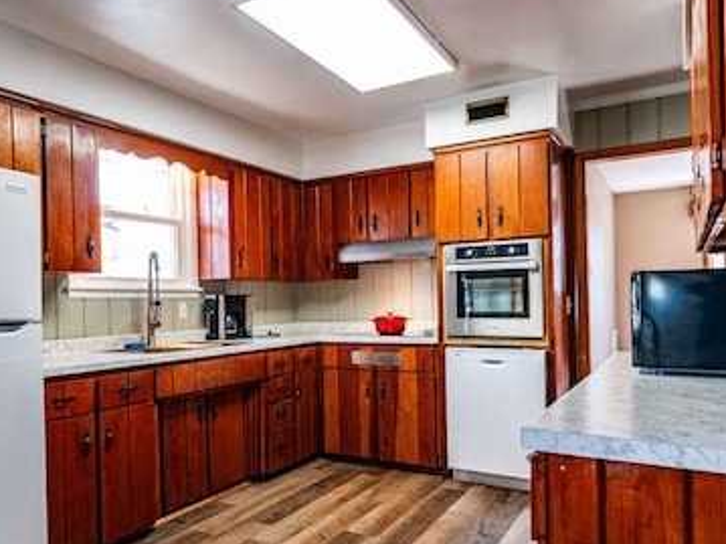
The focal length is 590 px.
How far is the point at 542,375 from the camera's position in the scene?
3594 millimetres

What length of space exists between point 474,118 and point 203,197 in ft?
6.11

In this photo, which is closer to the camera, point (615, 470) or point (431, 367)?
point (615, 470)

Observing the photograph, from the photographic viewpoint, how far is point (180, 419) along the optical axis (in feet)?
10.4

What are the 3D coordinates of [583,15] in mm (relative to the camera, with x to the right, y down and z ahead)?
(994, -1168, 2880)

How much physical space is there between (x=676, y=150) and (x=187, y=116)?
308cm

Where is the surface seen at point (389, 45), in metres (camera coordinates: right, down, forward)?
(0.12, -1.10, 2.98)

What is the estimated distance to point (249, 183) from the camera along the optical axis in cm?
420

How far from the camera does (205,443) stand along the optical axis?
10.9 feet

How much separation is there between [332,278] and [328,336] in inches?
18.5

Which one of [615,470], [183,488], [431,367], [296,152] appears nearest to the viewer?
[615,470]

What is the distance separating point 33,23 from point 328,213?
2475 millimetres

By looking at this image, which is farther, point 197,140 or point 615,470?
point 197,140

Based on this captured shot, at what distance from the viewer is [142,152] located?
3364 mm

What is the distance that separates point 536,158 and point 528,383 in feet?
4.42

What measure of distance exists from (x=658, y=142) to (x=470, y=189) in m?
1.21

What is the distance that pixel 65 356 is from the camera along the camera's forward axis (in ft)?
9.28

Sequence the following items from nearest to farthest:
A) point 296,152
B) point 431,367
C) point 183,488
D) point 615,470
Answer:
point 615,470
point 183,488
point 431,367
point 296,152

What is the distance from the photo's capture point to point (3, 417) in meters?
1.93

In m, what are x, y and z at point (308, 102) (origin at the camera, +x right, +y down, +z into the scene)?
(-0.36, -1.08, 3.83)

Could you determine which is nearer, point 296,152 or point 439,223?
point 439,223

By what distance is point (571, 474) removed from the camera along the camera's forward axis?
1123 millimetres

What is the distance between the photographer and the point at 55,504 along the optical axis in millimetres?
2349
